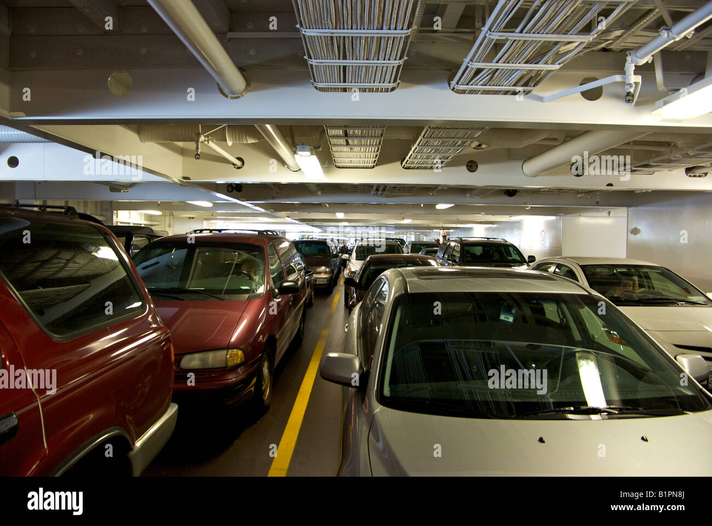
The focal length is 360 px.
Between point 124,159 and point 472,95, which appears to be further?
point 124,159

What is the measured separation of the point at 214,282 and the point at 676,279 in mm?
6425

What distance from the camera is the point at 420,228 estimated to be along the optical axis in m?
32.4

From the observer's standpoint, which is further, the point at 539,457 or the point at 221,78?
the point at 221,78

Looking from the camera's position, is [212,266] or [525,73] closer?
[525,73]

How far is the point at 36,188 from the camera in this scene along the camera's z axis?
1288cm

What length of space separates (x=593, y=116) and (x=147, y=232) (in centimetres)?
639

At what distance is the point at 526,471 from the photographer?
147 cm

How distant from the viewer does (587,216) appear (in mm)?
16875

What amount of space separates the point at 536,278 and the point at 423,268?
2.85 feet

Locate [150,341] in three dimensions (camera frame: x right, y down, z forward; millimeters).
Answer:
(-1325, 508, 2314)

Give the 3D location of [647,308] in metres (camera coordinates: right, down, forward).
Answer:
(3.75, 0.59, 4.62)

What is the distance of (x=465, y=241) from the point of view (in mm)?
10367

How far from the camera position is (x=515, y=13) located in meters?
3.54

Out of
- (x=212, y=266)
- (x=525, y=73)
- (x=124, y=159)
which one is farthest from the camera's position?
(x=124, y=159)

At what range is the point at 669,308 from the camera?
4.62 metres

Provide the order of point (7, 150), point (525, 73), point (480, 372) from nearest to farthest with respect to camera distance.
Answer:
point (480, 372), point (525, 73), point (7, 150)

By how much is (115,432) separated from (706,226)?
14.8m

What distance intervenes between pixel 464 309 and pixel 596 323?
885 mm

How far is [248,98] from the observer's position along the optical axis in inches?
174

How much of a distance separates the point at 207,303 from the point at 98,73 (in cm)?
318

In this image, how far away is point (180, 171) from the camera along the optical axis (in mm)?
9125

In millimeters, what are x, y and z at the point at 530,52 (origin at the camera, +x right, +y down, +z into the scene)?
(1636, -1976, 3361)
